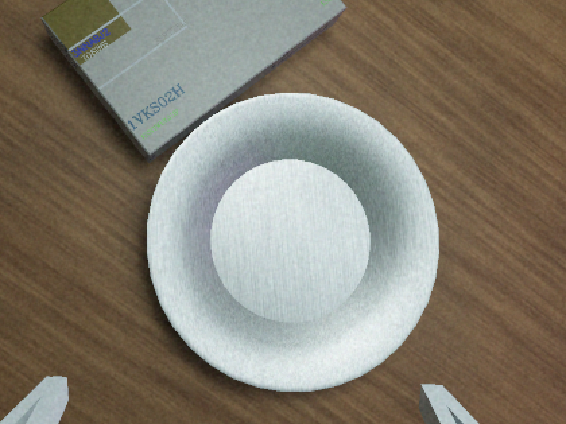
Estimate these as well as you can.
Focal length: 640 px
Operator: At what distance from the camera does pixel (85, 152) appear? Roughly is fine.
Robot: ~38 centimeters.
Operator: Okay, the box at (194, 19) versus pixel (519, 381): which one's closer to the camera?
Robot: The box at (194, 19).
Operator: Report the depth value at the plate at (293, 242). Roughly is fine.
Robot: ~39 centimeters.
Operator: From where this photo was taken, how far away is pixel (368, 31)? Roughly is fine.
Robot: ~42 centimeters.
